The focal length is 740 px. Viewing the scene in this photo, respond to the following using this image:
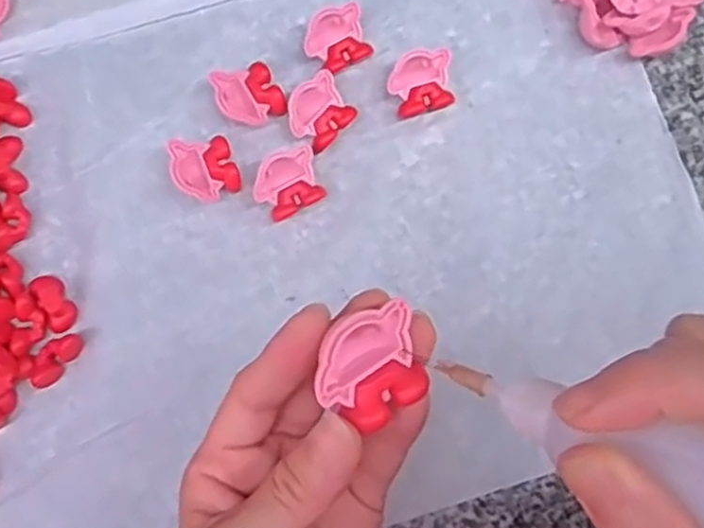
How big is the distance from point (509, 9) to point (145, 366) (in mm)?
284

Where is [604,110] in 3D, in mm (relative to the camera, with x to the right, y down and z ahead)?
(142, -87, 419)

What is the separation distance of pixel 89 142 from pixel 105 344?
110 mm

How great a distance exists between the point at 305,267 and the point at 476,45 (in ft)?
0.527

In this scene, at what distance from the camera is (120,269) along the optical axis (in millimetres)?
388

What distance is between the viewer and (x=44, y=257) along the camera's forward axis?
392 mm

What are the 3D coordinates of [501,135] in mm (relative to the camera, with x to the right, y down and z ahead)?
(83, -72, 413)

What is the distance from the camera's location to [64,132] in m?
0.399

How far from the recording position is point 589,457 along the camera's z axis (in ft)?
0.555

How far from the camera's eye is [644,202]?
0.413 m

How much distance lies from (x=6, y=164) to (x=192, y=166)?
0.100 metres

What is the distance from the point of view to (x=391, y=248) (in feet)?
1.313

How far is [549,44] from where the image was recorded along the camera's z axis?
42.4 centimetres

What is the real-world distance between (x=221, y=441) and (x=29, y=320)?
0.184 m

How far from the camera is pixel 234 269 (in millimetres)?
395

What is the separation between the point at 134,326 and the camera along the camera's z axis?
1.259ft

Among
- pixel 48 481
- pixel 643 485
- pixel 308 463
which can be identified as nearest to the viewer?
pixel 643 485

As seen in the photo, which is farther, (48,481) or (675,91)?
(675,91)

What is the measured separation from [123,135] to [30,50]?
73 millimetres

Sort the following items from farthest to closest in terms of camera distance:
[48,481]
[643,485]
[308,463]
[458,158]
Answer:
[458,158] > [48,481] > [308,463] > [643,485]

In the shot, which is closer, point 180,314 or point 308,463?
point 308,463

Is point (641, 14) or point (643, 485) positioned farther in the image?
point (641, 14)

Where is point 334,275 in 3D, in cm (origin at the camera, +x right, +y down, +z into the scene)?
(-0.9, 0.6, 39.5)
